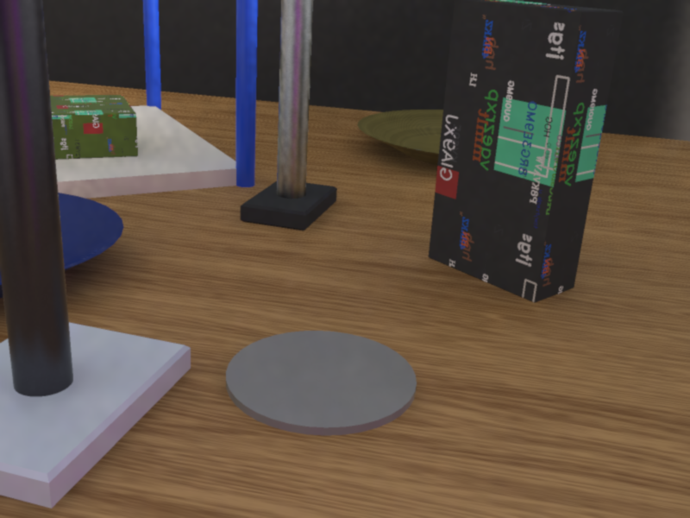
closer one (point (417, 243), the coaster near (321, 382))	coaster near (321, 382)
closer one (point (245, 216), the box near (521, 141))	box near (521, 141)
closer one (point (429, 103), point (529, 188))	point (529, 188)
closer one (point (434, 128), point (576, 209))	point (576, 209)
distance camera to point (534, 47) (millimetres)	438
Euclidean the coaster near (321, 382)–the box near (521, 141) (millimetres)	198
